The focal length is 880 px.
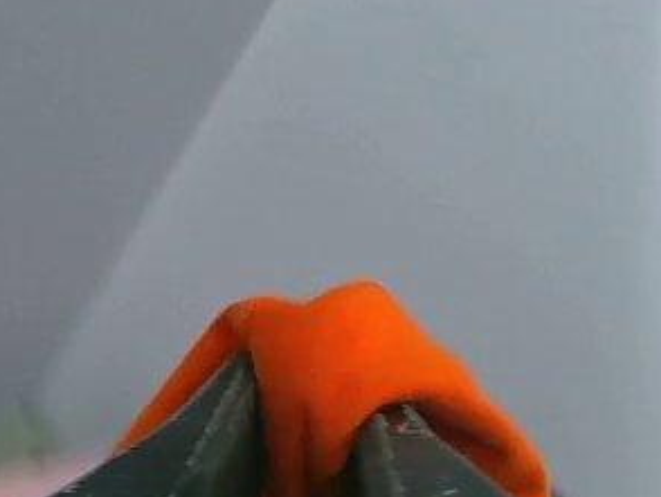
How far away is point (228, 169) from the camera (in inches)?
36.53

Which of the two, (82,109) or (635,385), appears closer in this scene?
(82,109)

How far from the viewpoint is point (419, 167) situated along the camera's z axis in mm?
857

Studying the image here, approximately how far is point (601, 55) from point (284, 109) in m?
0.313

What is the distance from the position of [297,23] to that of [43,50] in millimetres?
311

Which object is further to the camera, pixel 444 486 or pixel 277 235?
pixel 277 235

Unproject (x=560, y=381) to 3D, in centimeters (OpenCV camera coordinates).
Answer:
(21.6, 12.5, 82.0)

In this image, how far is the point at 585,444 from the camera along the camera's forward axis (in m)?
0.815

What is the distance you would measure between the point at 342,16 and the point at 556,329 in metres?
0.365

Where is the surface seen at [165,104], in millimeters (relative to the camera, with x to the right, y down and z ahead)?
(-153, -133, 821)

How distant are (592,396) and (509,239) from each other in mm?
165

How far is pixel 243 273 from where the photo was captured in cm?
93.7

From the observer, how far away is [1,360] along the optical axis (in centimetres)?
84.2

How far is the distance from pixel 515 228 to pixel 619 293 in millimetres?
111

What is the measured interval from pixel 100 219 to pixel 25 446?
321 mm

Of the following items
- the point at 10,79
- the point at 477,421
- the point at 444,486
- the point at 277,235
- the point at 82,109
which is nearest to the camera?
the point at 444,486

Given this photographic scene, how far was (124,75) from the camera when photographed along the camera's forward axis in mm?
743

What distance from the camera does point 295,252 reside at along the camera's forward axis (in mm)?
914

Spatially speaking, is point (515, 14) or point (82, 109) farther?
point (515, 14)

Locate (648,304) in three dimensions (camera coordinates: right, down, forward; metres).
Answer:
(0.283, 0.050, 0.775)

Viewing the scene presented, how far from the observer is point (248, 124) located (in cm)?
91.4

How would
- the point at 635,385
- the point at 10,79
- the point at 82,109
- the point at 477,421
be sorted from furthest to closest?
the point at 635,385, the point at 82,109, the point at 10,79, the point at 477,421

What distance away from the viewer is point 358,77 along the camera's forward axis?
86.8cm
